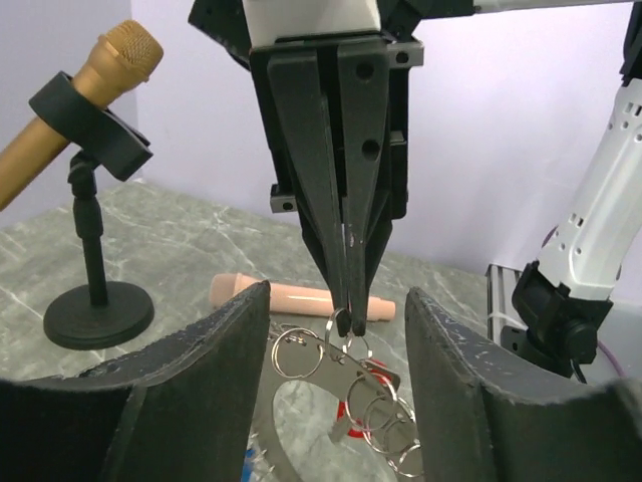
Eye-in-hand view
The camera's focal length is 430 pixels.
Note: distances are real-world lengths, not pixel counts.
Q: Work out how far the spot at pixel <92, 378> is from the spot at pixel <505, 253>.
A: It comes to 75.6 centimeters.
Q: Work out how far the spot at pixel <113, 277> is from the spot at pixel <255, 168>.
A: It comes to 33.3 centimeters.
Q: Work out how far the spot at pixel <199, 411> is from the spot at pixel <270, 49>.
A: It comes to 15.0 centimeters.
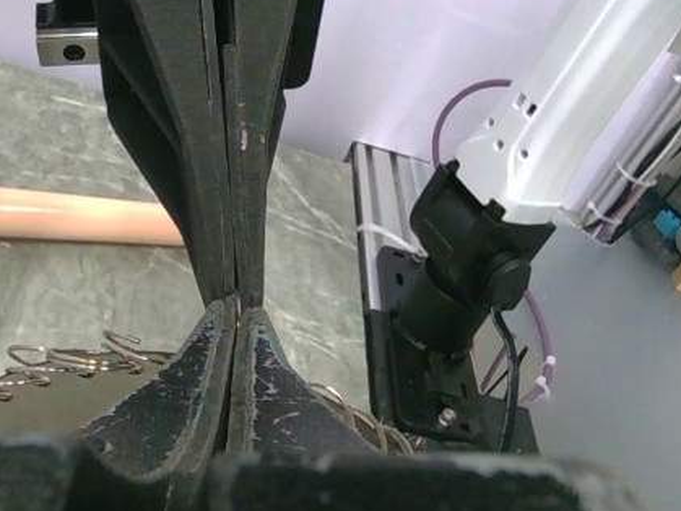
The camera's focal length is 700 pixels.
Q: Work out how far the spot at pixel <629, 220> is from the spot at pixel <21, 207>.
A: It comes to 65.8 centimeters.
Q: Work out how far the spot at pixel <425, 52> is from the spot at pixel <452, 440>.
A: It comes to 41.2 centimeters.
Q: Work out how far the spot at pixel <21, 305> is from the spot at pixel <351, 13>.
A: It comes to 43.5 centimeters.
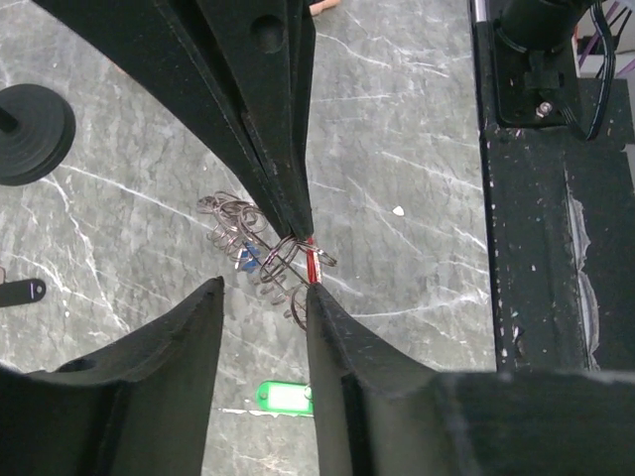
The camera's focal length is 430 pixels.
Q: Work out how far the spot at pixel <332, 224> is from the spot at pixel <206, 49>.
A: It comes to 28.2 centimeters.
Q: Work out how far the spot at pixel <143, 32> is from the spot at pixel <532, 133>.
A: It comes to 38.5 centimeters.
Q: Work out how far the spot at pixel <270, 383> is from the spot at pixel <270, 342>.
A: It comes to 3.2 centimeters.
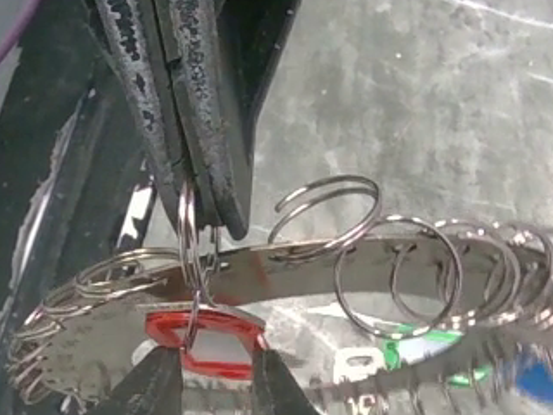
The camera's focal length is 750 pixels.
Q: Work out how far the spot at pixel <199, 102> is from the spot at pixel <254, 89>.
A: It comes to 3.3 centimeters.
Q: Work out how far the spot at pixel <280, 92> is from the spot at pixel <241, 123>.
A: It comes to 29.8 centimeters.
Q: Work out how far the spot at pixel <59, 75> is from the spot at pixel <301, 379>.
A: It comes to 24.7 centimeters.
